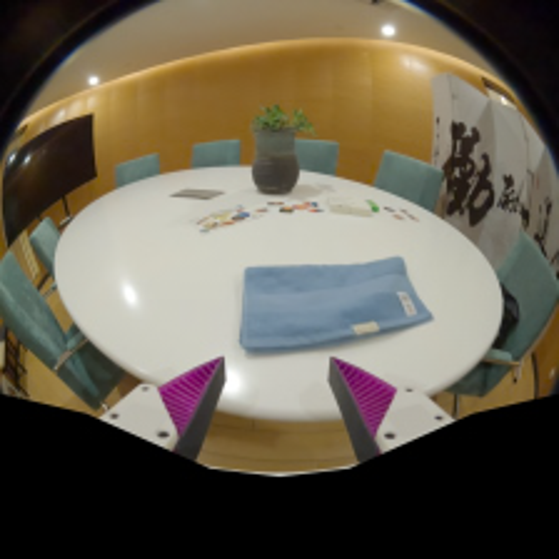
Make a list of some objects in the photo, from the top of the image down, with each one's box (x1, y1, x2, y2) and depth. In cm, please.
1. green potted plant: [252, 105, 314, 195]; 77.4 cm
2. dark gray vase: [252, 130, 299, 195]; 77.4 cm
3. teal chair: [294, 140, 339, 175]; 153.8 cm
4. teal chair: [192, 140, 240, 167]; 168.4 cm
5. teal chair: [374, 150, 444, 212]; 116.3 cm
6. teal chair: [115, 155, 160, 187]; 162.8 cm
7. blue folded towel: [240, 257, 432, 352]; 33.6 cm

